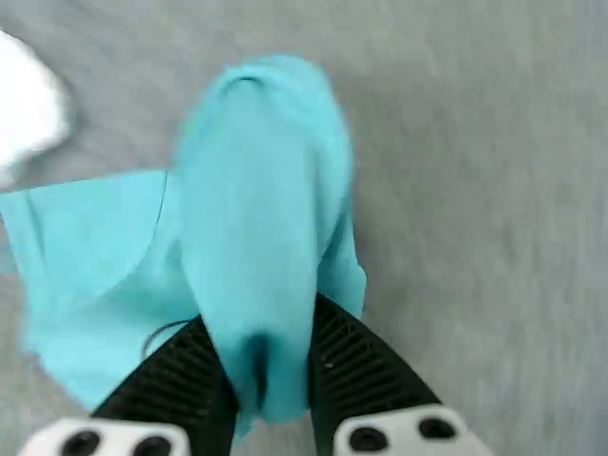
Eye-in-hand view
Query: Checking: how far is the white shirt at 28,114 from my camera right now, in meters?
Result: 0.287 m
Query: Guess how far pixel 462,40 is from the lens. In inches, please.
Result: 12.1 in
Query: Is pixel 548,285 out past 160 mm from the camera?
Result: yes
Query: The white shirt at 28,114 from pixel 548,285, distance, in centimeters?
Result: 37.9 cm
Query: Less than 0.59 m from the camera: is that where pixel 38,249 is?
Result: yes
